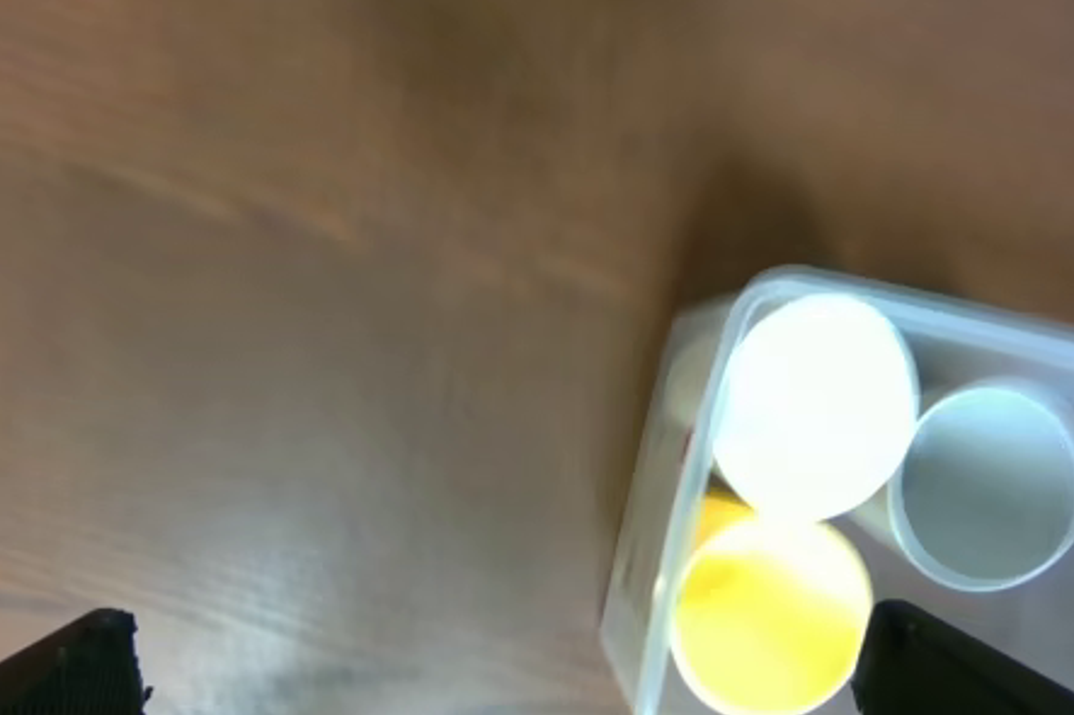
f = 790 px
(1) Quick one: depth of the yellow cup near <772, 611>, in cm? No need to be exact.
Solution: I'd say 31 cm.
(2) The white cup near <980, 510> less wide than 16 cm? Reply YES or NO.
Solution: YES
(3) Say how far the white cup near <980, 510> is from the yellow cup near <772, 611>. I need it in cm. No need to be exact.
Solution: About 9 cm, straight-line.
(4) how far away is the white cup near <980, 510> from the camera in this shot
I need it in cm. No need to be exact.
Solution: Looks like 31 cm.
